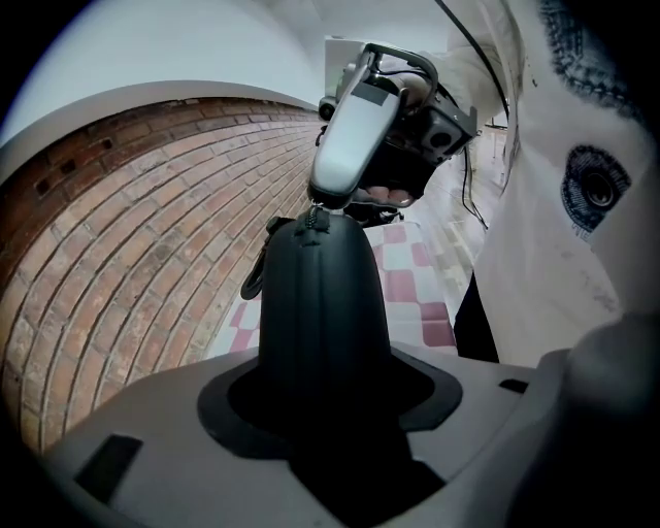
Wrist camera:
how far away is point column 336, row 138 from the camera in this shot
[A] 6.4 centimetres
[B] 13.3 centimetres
[A]
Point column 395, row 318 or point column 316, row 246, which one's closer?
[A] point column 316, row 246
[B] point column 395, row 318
[A]
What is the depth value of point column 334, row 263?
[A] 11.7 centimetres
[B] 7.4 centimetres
[B]
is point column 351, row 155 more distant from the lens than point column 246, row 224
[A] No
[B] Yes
[A]
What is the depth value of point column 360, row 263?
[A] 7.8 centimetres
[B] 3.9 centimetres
[A]
